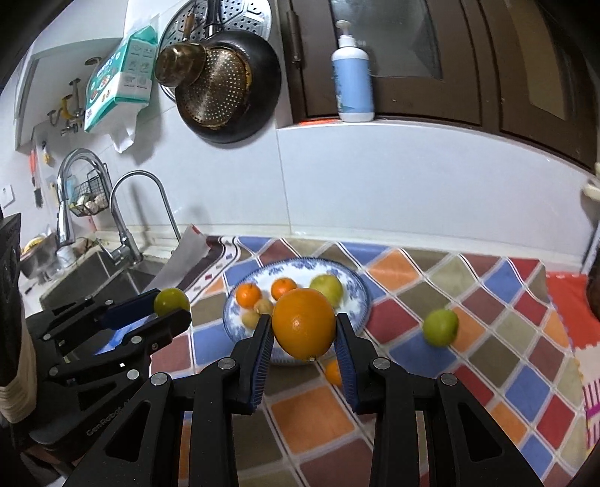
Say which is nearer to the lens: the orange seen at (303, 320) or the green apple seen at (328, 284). orange
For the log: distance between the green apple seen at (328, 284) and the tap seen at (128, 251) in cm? 59.2
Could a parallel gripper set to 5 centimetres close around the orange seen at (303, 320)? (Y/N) Y
